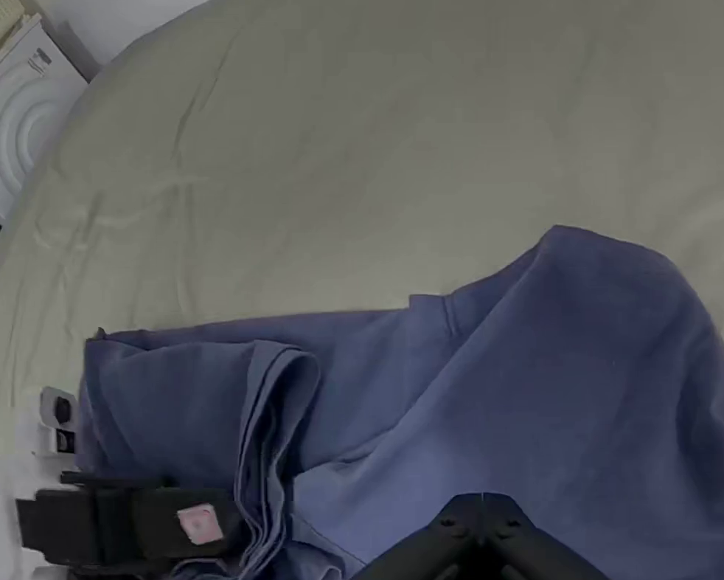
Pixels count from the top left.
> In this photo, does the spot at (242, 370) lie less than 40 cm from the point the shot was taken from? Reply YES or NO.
YES
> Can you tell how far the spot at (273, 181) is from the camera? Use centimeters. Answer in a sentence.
In this image, the depth of the spot at (273, 181) is roughly 33.3 cm.
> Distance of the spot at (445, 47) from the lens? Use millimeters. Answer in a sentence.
In camera coordinates, the spot at (445, 47) has a depth of 335 mm.
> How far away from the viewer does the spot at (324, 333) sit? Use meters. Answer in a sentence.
The spot at (324, 333) is at a depth of 0.237 m.
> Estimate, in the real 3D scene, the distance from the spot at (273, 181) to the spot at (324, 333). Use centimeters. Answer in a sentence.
The 3D distance between the spot at (273, 181) and the spot at (324, 333) comes to 15.5 cm.
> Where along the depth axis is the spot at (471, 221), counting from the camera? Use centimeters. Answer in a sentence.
The z-distance from the camera to the spot at (471, 221) is 23.6 cm.
